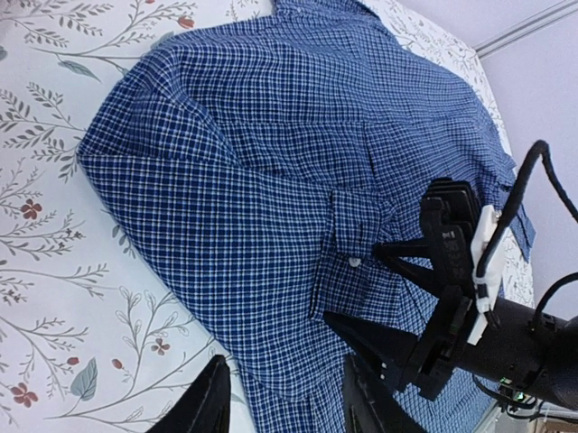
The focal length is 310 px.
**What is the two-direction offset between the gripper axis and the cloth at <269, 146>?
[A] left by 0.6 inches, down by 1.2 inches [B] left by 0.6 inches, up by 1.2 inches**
B

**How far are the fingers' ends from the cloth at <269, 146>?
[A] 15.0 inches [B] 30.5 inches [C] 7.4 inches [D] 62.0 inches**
C

